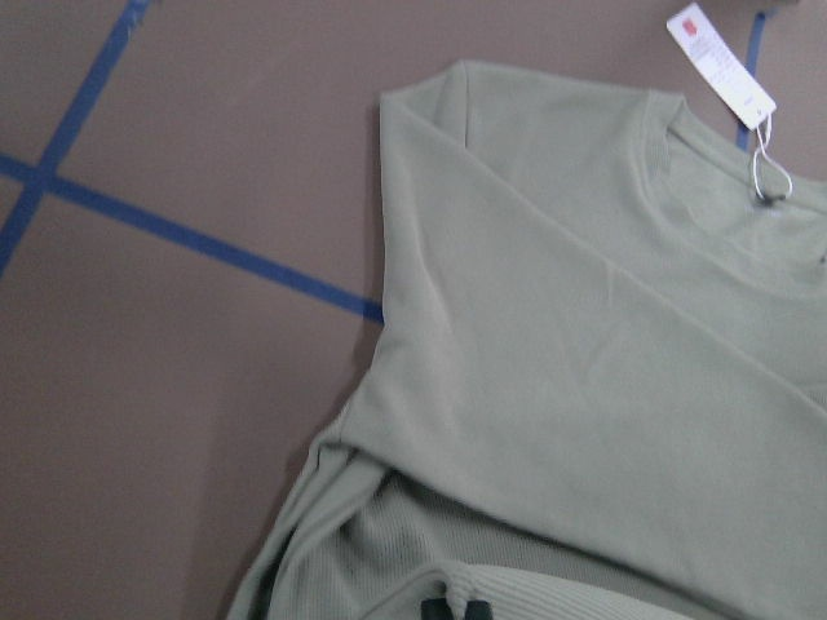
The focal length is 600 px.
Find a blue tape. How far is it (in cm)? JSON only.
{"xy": [98, 203], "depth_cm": 29.9}
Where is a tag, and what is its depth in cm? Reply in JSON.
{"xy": [693, 31], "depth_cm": 45.8}
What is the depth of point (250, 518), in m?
0.29
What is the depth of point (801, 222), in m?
0.44
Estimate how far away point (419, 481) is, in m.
0.31
